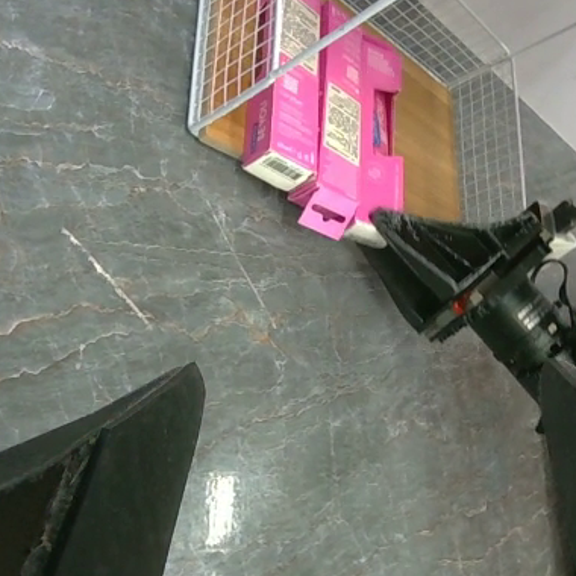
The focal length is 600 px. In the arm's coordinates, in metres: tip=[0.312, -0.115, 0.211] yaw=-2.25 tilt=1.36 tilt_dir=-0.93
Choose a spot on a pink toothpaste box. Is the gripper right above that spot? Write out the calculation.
Pink toothpaste box: at (379, 181)
Spot straight below the gripper: (46, 447)
Error right in the picture ≈ 0.172 m
Error up in the picture ≈ 0.203 m
Picture right, in the arm's axes = (cos(yaw), sin(yaw)) = (cos(-2.25), sin(-2.25)) = (-0.628, -0.778)
Picture up, in the arm's axes = (-sin(yaw), cos(yaw)) = (0.778, -0.628)
Move = error right × picture right + error up × picture up = 0.172 × (-0.628, -0.778) + 0.203 × (0.778, -0.628) = (0.050, -0.261) m
Target = tip + move = (0.312, -0.115) + (0.050, -0.261) = (0.362, -0.376) m
Length of the move = √(0.050² + (-0.261)²) = 0.266 m
Lined up (within 0.02 m)? 0.266 ≥ 0.02, so no
